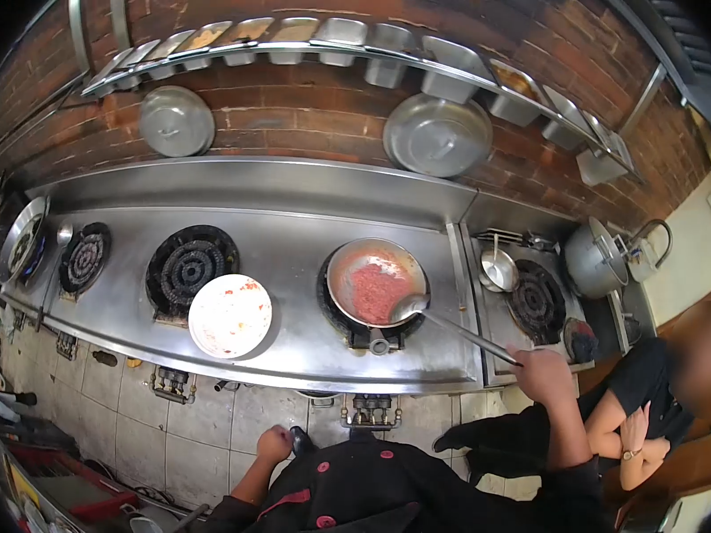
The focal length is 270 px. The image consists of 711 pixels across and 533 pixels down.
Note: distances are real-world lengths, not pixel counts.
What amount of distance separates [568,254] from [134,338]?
5.230 ft

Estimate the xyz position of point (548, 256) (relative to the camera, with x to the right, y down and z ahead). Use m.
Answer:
(0.870, -0.056, 1.012)

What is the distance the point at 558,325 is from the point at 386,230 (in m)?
0.760

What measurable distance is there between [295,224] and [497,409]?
5.089 feet

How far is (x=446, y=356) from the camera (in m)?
0.731

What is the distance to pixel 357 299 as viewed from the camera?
30.06 inches

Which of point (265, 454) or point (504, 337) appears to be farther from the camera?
point (504, 337)

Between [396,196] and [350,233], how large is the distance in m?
0.228

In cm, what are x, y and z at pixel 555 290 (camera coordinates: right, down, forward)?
(83.1, 9.0, 91.5)

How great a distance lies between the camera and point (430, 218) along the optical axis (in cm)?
99.1

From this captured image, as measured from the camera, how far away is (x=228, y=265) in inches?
30.64

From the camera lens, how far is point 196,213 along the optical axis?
2.663 ft

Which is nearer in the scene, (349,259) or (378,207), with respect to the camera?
(349,259)

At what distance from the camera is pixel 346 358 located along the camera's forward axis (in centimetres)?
69.9

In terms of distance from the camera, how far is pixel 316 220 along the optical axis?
901mm

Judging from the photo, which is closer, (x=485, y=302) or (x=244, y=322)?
(x=244, y=322)

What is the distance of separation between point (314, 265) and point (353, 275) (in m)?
0.123

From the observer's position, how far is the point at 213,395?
1.244 meters

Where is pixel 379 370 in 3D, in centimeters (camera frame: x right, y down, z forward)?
(6.3, 27.8, 69.2)

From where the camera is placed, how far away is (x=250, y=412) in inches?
47.55

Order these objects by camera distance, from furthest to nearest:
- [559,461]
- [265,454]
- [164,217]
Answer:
[164,217]
[265,454]
[559,461]

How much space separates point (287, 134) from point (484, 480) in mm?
1908

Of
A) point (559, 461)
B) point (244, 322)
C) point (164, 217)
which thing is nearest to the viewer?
point (559, 461)
